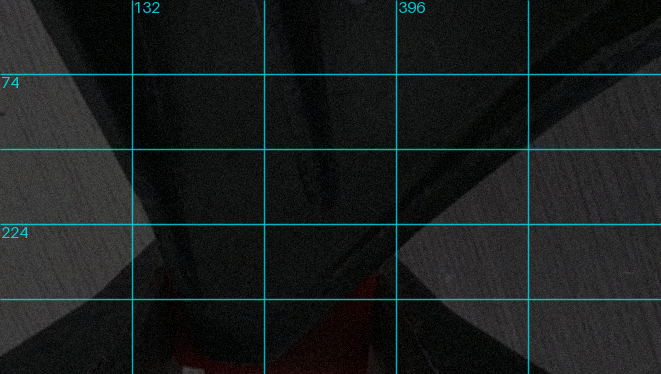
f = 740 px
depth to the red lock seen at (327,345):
11.9cm
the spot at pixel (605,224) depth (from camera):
23.7cm
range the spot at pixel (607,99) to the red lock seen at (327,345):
14.7cm
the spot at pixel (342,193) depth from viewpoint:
9.2cm
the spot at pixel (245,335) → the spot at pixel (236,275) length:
1.2cm
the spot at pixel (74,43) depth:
7.6cm
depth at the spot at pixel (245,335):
11.0cm
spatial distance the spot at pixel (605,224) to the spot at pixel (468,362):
16.5cm
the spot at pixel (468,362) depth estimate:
8.8cm
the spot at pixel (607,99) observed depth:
22.8cm
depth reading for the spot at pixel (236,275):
10.4cm
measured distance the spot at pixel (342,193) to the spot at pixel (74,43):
3.6cm
